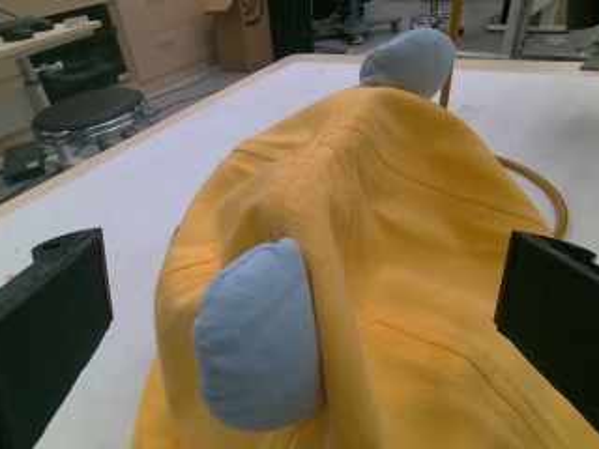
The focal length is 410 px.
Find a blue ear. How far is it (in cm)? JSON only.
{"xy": [262, 352], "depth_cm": 8.1}
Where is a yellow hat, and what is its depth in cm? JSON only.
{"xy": [371, 272], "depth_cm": 13.3}
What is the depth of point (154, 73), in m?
2.845
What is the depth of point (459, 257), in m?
0.148
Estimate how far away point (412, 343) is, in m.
0.116
